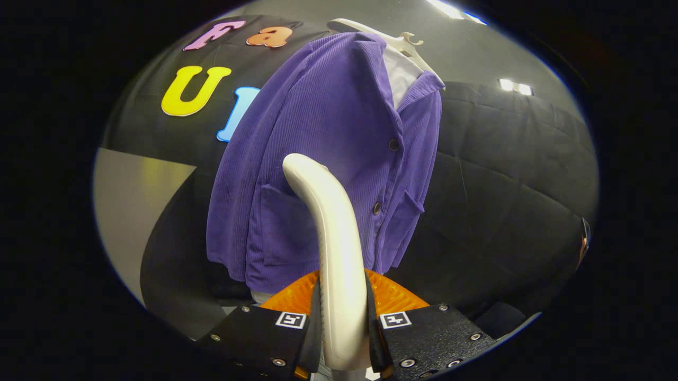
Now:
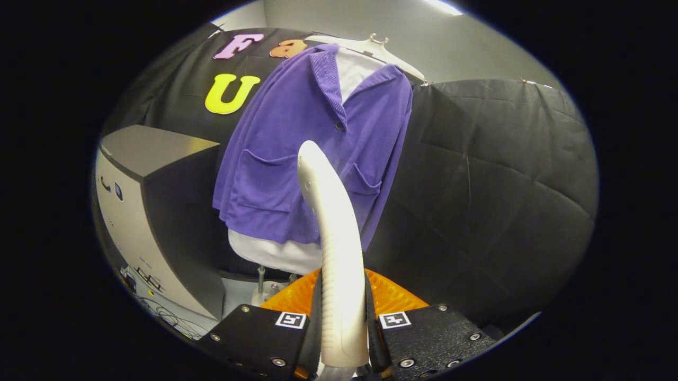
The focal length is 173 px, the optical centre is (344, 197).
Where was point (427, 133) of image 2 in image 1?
hidden
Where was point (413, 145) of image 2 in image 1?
hidden
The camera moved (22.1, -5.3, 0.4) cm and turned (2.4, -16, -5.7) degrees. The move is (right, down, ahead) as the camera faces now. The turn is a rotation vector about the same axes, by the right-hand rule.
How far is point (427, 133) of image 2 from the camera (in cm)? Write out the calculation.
In image 1: hidden, so can't triangulate
Depth by eye ≈ 66.8 cm
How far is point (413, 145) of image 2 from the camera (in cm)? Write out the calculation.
In image 1: hidden, so can't triangulate
Depth by eye ≈ 72.4 cm
